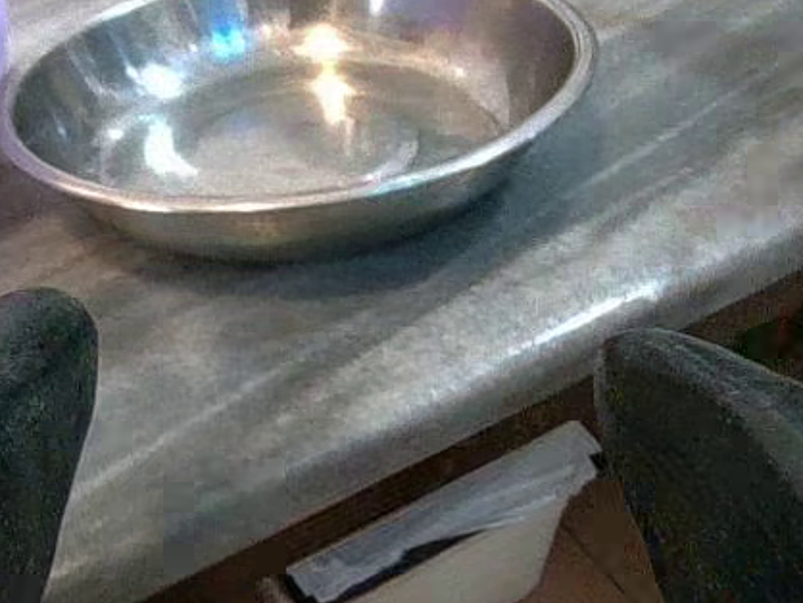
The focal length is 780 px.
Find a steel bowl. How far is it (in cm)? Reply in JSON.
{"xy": [296, 98], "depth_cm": 23.9}
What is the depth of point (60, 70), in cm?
22.6
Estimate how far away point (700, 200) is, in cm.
18.3
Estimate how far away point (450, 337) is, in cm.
15.9
